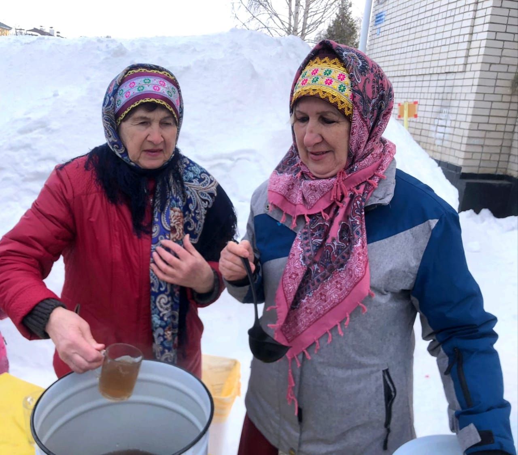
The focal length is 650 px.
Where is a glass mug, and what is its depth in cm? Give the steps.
Position in the image: (28, 411)
Edges: (29, 443), (32, 392)
Size in the image = √((32 − 29)² + (443 − 392)²) = 51 px
True size ≈ 9.2 cm
Depth = focal length × true size ÷ size in the image = 650 × 9.2 ÷ 51 = 117.3 cm
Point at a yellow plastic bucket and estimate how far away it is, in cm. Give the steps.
Position in the image: (221, 383)
Edges: (218, 357), (224, 421)
Size in the image = √((224 − 218)² + (421 − 357)²) = 64 px
True size ≈ 15.5 cm
Depth = focal length × true size ÷ size in the image = 650 × 15.5 ÷ 64 = 157.4 cm
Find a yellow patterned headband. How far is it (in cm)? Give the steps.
Position in the image: (325, 84)
Edges: (302, 71), (351, 99)
Size in the image = √((351 − 302)² + (99 − 71)²) = 56 px
True size ≈ 9.2 cm
Depth = focal length × true size ÷ size in the image = 650 × 9.2 ÷ 56 = 106.8 cm
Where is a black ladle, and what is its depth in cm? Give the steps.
Position in the image: (259, 334)
Edges: (242, 257), (270, 362)
Size in the image = √((270 − 242)² + (362 − 257)²) = 109 px
True size ≈ 17.4 cm
Depth = focal length × true size ÷ size in the image = 650 × 17.4 ÷ 109 = 103.8 cm
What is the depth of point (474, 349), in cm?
98.2
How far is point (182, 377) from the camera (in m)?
0.951
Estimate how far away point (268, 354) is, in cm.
104.0
